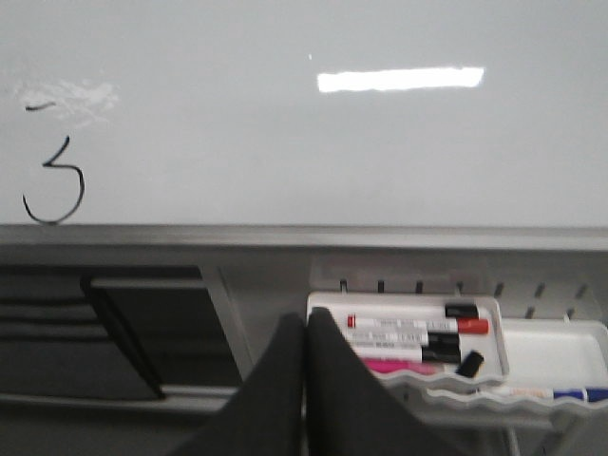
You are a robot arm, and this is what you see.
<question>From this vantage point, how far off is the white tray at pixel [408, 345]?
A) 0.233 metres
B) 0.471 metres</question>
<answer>B) 0.471 metres</answer>
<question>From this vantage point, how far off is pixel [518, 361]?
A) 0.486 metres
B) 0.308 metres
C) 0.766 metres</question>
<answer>A) 0.486 metres</answer>
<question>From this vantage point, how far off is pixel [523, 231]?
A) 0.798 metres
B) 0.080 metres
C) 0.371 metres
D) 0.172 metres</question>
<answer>C) 0.371 metres</answer>
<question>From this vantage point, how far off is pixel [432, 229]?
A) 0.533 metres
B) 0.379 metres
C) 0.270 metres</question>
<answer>B) 0.379 metres</answer>
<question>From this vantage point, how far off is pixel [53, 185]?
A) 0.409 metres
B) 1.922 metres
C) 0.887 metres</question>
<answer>A) 0.409 metres</answer>
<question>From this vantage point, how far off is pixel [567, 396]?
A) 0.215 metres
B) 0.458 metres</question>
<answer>B) 0.458 metres</answer>
